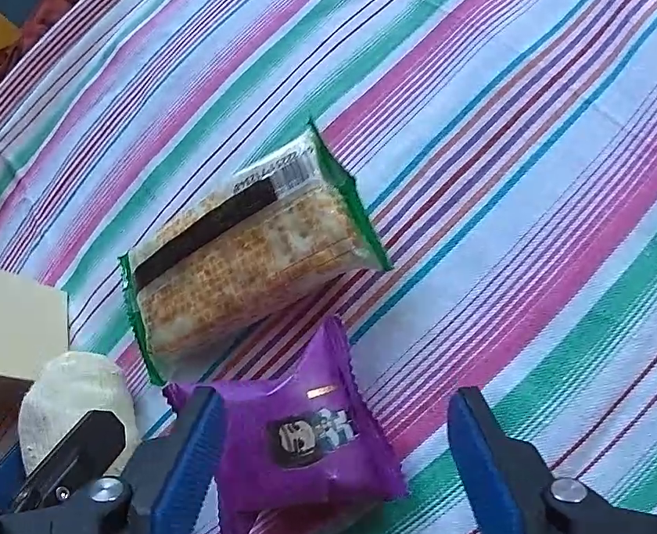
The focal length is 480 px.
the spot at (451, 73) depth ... 16.9 centimeters
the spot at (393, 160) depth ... 17.0 centimeters
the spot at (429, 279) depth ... 15.2 centimeters
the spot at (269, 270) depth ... 15.2 centimeters
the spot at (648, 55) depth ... 13.5 centimeters
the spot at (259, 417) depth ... 12.9 centimeters
